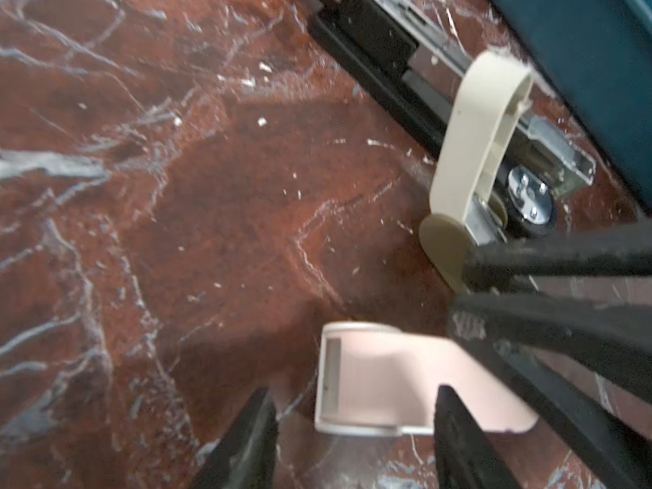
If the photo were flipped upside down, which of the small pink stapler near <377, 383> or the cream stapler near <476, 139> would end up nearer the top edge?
The small pink stapler.
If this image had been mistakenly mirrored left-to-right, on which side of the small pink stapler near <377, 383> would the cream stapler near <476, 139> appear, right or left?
Left.
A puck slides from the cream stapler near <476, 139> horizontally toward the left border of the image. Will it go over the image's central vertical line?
Yes.
